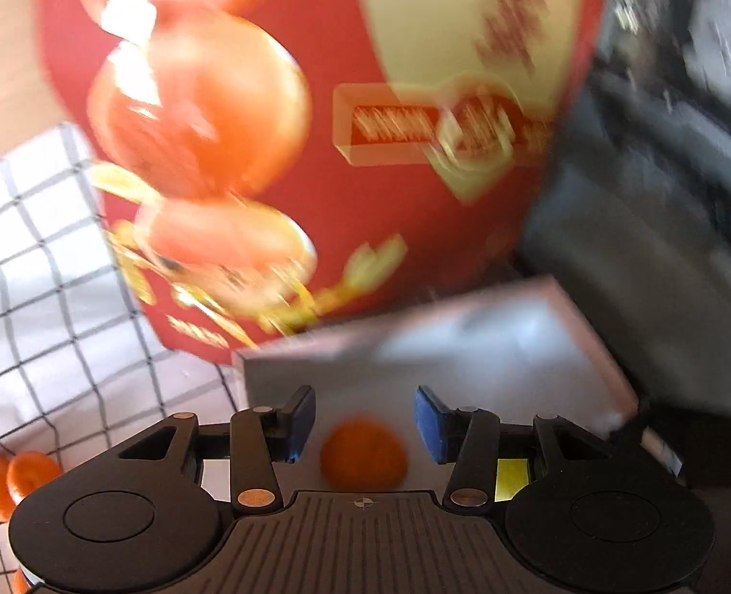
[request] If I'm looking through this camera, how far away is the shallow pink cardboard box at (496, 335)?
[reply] Approx. 22.2 centimetres
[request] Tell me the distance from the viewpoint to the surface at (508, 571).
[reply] Approx. 4.0 centimetres
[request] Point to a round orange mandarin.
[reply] (364, 453)
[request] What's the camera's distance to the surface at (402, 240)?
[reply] Approx. 16.5 centimetres
